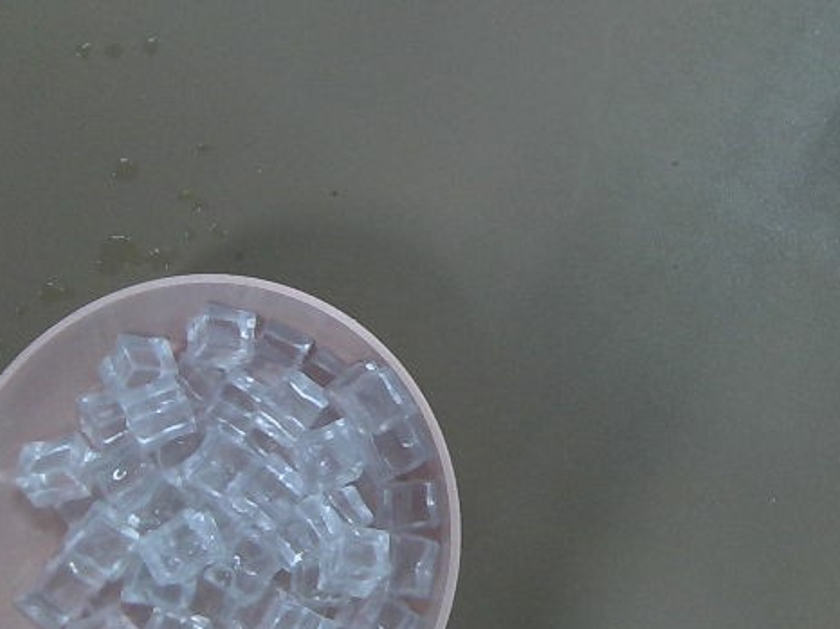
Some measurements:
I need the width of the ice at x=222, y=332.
27 millimetres.
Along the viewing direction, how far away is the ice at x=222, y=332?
351 millimetres.
